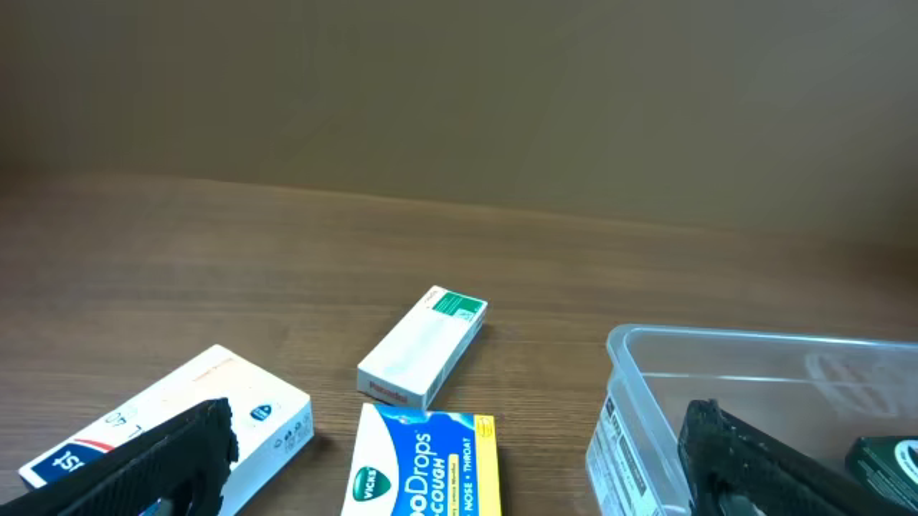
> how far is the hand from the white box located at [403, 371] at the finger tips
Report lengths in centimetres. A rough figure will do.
22
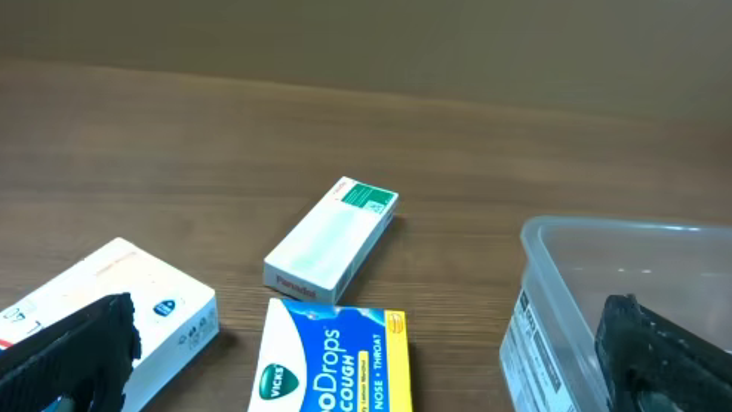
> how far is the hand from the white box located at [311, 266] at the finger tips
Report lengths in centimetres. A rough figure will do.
22
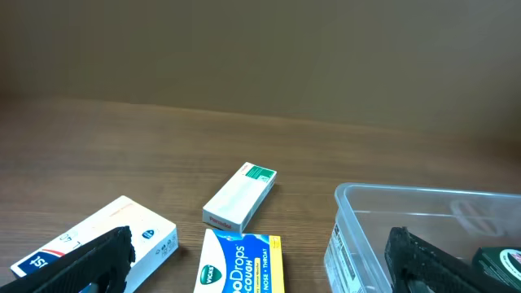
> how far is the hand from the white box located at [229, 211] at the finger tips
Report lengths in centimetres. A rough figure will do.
22
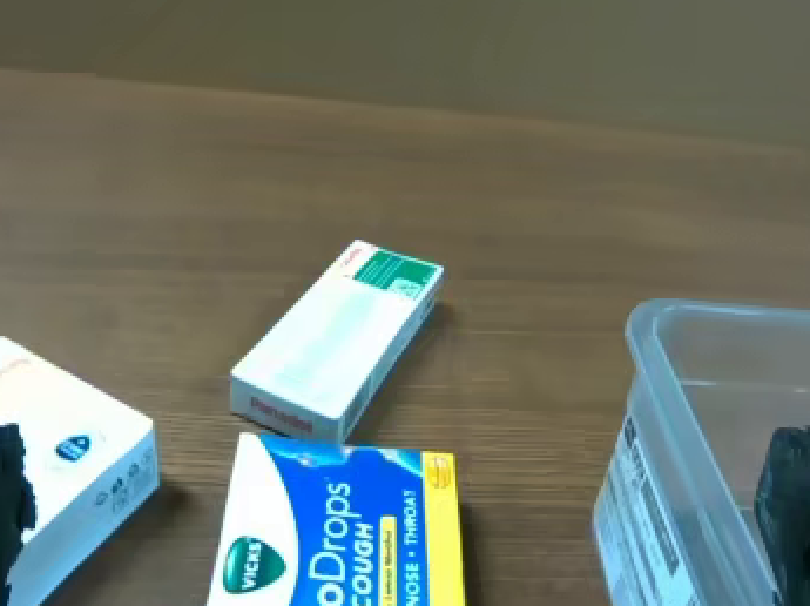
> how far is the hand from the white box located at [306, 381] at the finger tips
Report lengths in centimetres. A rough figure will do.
22
